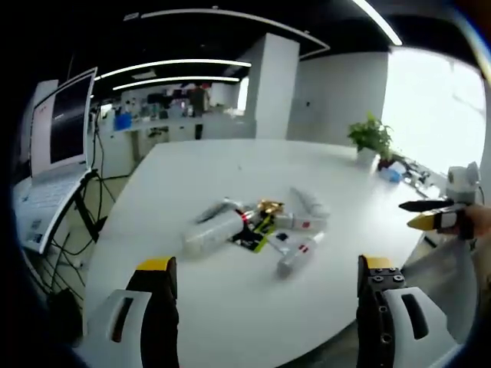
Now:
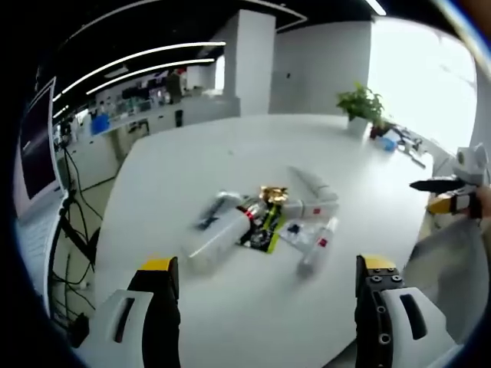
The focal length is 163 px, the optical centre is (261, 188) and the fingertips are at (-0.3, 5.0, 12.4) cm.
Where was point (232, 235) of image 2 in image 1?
[226, 232]
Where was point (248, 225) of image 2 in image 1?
[241, 226]
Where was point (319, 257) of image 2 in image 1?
[299, 261]
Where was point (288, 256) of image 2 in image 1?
[272, 257]
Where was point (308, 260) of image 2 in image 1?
[289, 262]
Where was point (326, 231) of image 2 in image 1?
[311, 241]
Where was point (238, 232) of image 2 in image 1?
[232, 230]
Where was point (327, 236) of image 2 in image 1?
[311, 245]
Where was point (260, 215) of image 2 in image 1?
[254, 221]
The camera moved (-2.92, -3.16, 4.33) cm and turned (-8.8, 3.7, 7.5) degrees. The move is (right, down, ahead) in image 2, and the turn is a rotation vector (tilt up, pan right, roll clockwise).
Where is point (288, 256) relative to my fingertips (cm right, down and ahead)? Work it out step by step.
Same point in image 1: (272, 257)
Lens distortion: small
With the camera's turn undone = (272, 257) rotated by (8.8, -3.7, -7.5) degrees = (268, 228)
Shift in y = 228 - 256 = -28 px
Pixels from centre = 228 - 188 = 40 px
Depth = (focal length · move down - pixels from centre · move ahead) / shift = (163 · (-3.16) - 40 · 4.33) / (-28) = (-515.08 - 173.2) / (-28) = -688.28 / (-28) = 24.6 cm
Right of the camera ≈ 4.4 cm
Down from the camera ≈ 11.0 cm
From the fingertips = (right, down, depth) - fingertips = (4.4, 11.0, 24.6) - (-0.3, 5.0, 12.4) = (4.7, 6.0, 12.2) cm
Between the fingers? no
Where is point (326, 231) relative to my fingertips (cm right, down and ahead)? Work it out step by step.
Same point in image 1: (311, 241)
Lens distortion: too large to triangulate
Estimated depth ≈ 25.1 cm
Right of the camera ≈ 10.9 cm
Down from the camera ≈ 7.1 cm
From the fingertips = (right, down, depth) - fingertips = (10.9, 7.1, 25.1) - (-0.3, 5.0, 12.4) = (11.2, 2.1, 12.7) cm
Between the fingers? no
